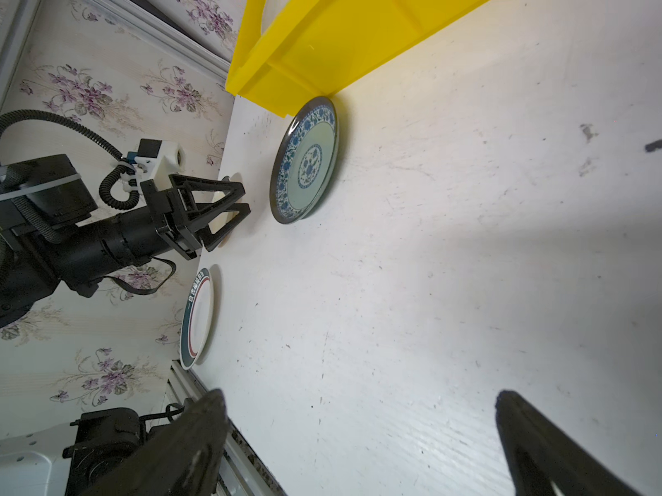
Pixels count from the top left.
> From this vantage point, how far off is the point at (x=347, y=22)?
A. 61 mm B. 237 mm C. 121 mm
B.
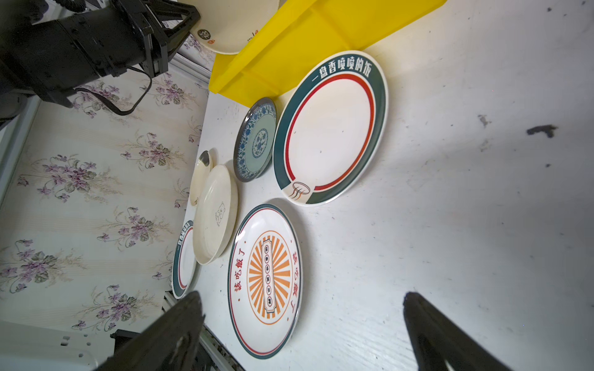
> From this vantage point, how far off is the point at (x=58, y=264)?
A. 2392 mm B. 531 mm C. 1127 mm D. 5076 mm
B.
